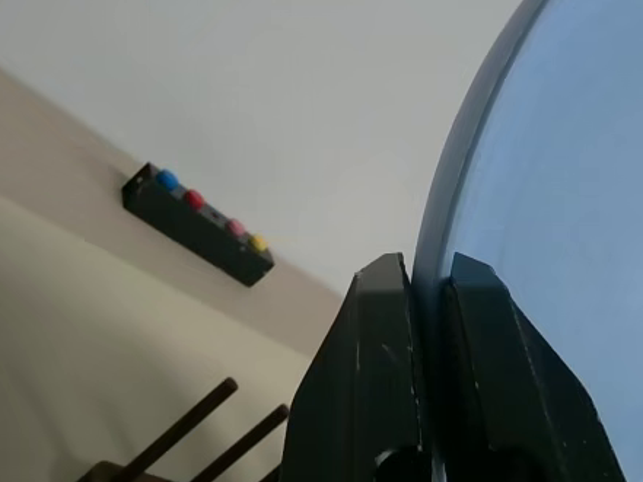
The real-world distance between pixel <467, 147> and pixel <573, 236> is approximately 7 cm.
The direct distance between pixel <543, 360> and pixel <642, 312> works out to 12 cm.
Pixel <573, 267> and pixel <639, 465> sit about 8 cm from each other.
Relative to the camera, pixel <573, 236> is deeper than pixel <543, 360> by 7 cm.
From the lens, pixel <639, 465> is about 18 cm away.
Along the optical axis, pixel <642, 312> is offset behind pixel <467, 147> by 9 cm.
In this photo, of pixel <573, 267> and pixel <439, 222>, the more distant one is pixel <573, 267>.
